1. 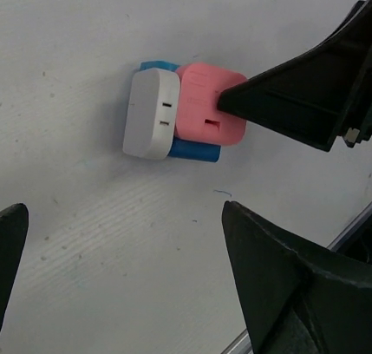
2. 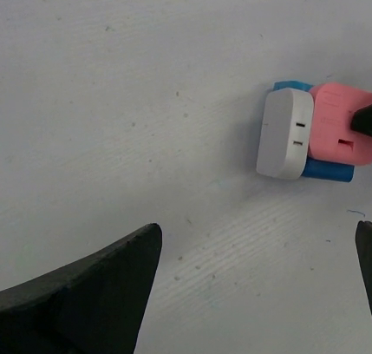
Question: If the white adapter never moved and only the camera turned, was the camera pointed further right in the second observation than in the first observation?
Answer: No

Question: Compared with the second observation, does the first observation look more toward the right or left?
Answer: Right

